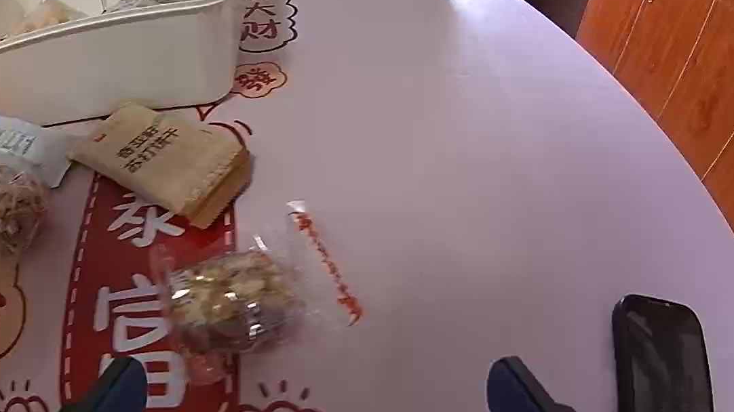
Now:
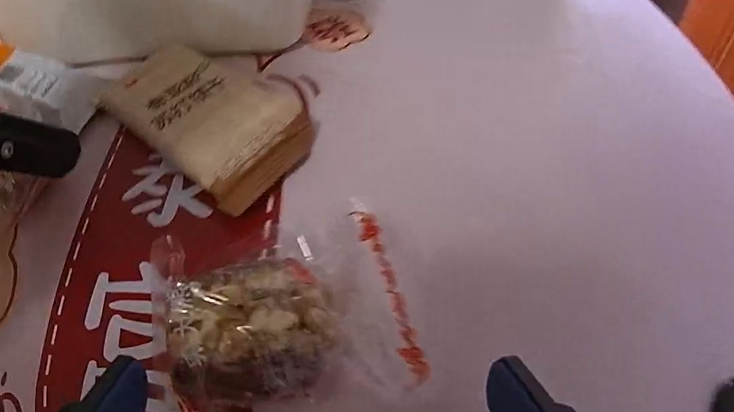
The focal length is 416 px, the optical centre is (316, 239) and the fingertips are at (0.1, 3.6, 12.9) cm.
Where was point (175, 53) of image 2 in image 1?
[133, 111]
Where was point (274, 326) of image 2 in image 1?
[249, 290]
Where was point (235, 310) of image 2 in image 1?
[219, 285]
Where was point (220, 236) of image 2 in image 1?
[193, 245]
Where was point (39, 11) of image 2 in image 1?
[5, 80]
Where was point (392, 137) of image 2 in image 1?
[313, 158]
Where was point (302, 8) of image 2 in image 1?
[231, 65]
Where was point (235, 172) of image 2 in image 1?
[199, 197]
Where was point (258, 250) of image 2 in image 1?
[223, 251]
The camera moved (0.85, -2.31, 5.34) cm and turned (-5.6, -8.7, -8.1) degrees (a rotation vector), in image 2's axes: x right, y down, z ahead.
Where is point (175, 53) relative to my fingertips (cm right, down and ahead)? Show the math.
Same point in image 1: (133, 111)
Lens distortion: too large to triangulate
Estimated depth: about 21.4 cm
Right of the camera: about -8.2 cm
Down from the camera: about -10.8 cm
Offset = (right, down, depth) - fingertips = (-8.2, -10.8, 21.4) - (0.1, 3.6, 12.9) = (-8.3, -14.4, 8.5) cm
Would closing now pinch that exact spot? no
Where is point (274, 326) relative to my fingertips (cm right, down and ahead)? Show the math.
Same point in image 1: (249, 290)
Lens distortion: small
Without the rotation = (249, 290) rotated by (5.6, 8.7, 8.1) degrees = (309, 243)
Shift in y = 243 - 326 = -83 px
Pixels from centre = 243 - 239 = 4 px
Depth = (focal length * move down - pixels from centre * move ahead) / shift = (416 * (-2.31) - 4 * 5.34) / (-83) = (-960.96 - 21.36) / (-83) = -982.32 / (-83) = 11.8 cm
Right of the camera = (x - centre x) * depth / focal length = (274 - 316) * 11.8 / 416 = -1.2 cm
Down from the camera = (y - centre y) * depth / focal length = (326 - 239) * 11.8 / 416 = 2.5 cm
Offset = (right, down, depth) - fingertips = (-1.2, 2.5, 11.8) - (0.1, 3.6, 12.9) = (-1.3, -1.1, -1.1) cm
Would closing now pinch that exact spot? maybe
